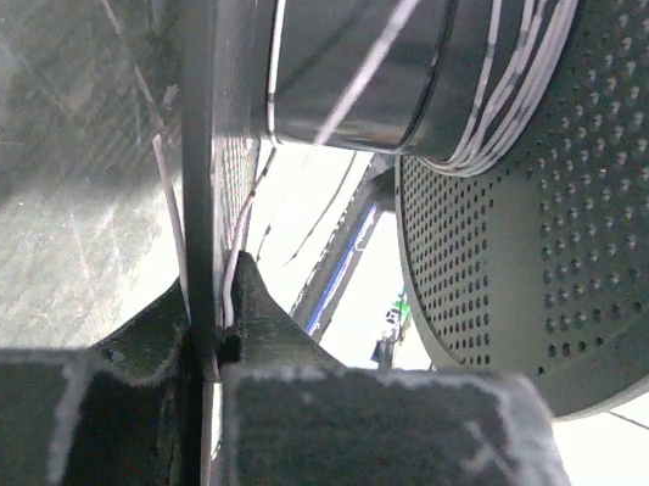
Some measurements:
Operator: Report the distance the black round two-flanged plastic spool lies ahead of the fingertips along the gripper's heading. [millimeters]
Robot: Approx. 15 millimetres
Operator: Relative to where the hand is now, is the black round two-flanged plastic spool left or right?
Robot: Right
